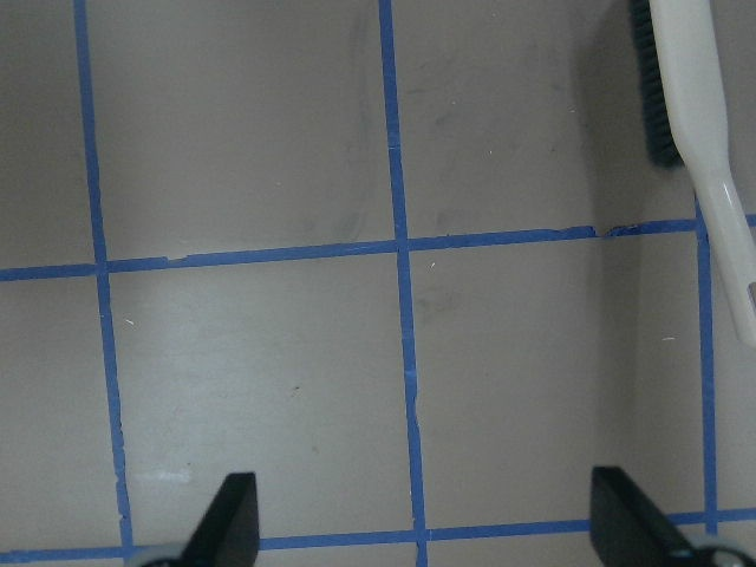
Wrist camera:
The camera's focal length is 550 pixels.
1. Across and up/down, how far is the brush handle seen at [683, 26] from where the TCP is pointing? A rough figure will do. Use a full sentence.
Depth aside, aligning with the brush handle seen at [683, 26] needs a move of 8 in to the right and 8 in up.
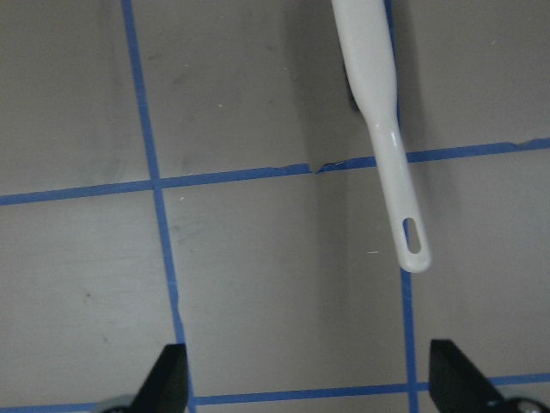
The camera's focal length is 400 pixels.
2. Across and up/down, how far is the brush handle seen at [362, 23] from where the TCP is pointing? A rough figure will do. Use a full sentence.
Depth aside, aligning with the brush handle seen at [362, 23] needs a move of 2 in to the right and 7 in up.
